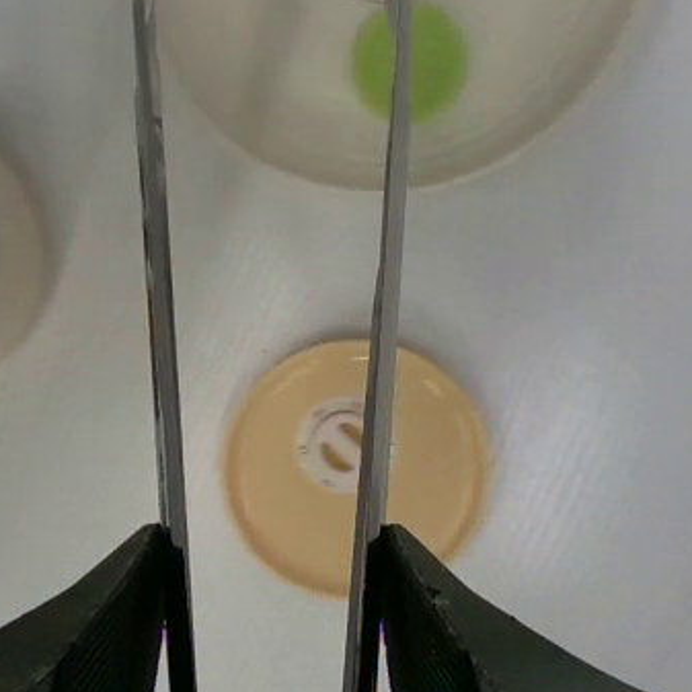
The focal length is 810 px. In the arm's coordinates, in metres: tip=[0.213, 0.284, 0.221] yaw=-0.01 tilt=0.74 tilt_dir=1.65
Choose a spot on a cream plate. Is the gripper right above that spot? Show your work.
Cream plate: at (267, 52)
Going straight down, the gripper lands at: (311, 412)
Gap right in the image ≈ -0.019 m
Gap up in the image ≈ 0.147 m
Image right, in the arm's axes = (cos(yaw), sin(yaw)) = (cos(-0.01), sin(-0.01)) = (1.000, -0.010)
Image up, in the arm's axes = (-sin(yaw), cos(yaw)) = (0.010, 1.000)
Move = gap right × image right + gap up × image up = -0.019 × (1.000, -0.010) + 0.147 × (0.010, 1.000) = (-0.018, 0.147) m
Goal = tip + move = (0.213, 0.284) + (-0.018, 0.147) = (0.195, 0.431) m
Length of the move = √((-0.018)² + 0.147²) = 0.148 m
Lined up (within 0.02 m)? 0.148 ≥ 0.02, so no
